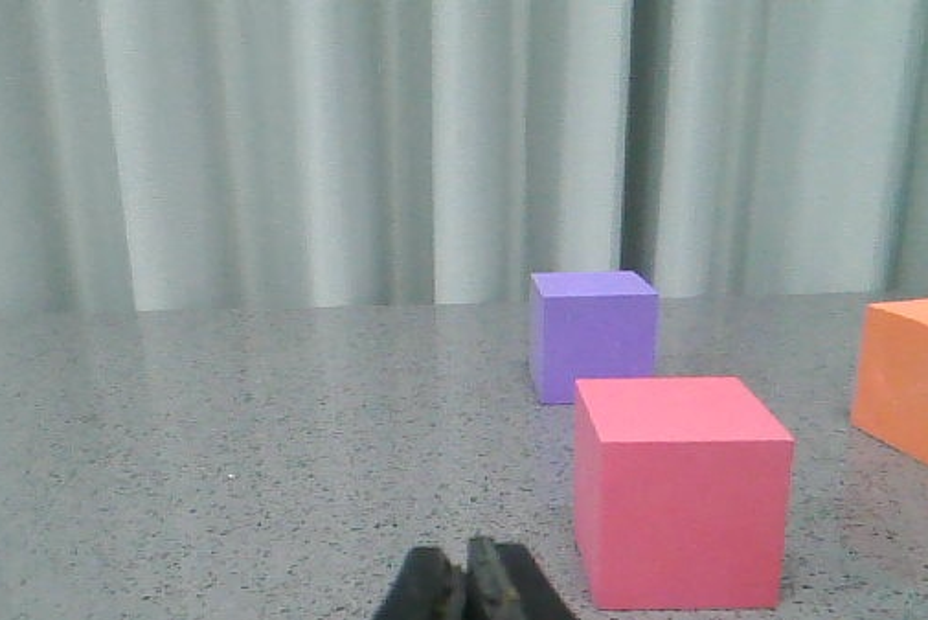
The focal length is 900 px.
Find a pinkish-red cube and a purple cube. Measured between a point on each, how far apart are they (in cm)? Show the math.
Pinkish-red cube: pixel (684, 459), depth: about 27.8 cm
Purple cube: pixel (594, 321), depth: about 46.7 cm
Gap in the image plane: about 5.9 cm
Depth gap = 46.7 - 27.8 = 18.9 cm
Total distance = sqrt(gap in the image plane^2 + depth gap^2) = sqrt(5.9^2 + 18.9^2) = 19.8 cm
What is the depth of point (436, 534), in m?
0.346
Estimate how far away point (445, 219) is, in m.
0.683
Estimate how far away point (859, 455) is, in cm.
41.3
